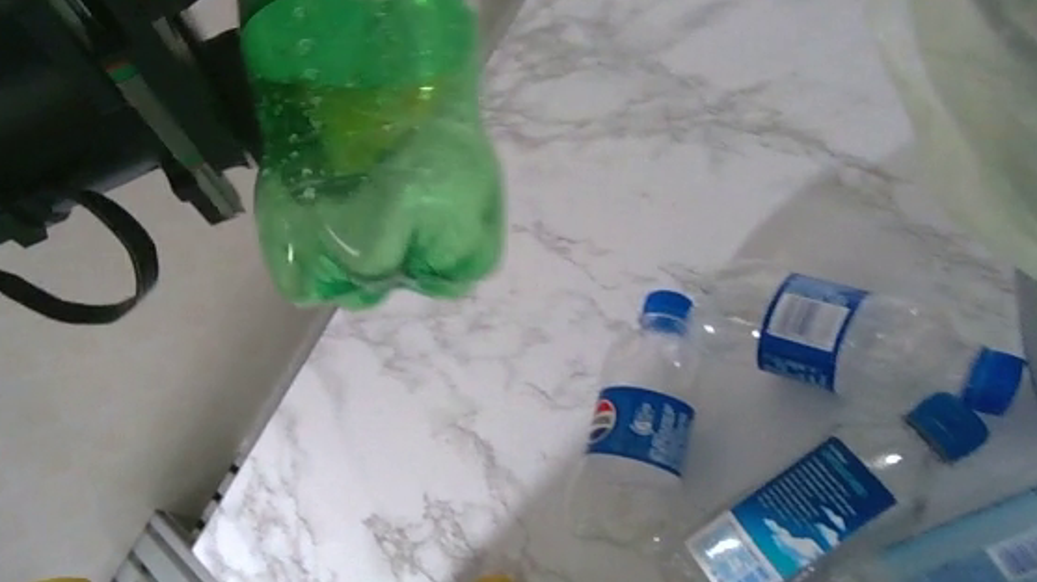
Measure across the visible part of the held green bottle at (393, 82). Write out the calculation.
True size ~ 5.5 cm
Edge pixels: (253, 106), (479, 69)
Size in pixels = sqrt((479 - 253)**2 + (106 - 69)**2) = 229 px
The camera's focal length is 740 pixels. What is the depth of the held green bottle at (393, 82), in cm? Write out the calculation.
Distance from the camera = focal length * true size / size in pixels = 740 * 5.5 / 229 = 17.8 cm
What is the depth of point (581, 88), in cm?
63.0
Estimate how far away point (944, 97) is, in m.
0.182
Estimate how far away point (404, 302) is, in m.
0.636
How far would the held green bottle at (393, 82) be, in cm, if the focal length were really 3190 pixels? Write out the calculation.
Distance from the camera = focal length * true size / size in pixels = 3190 * 5.5 / 229 = 76.6 cm
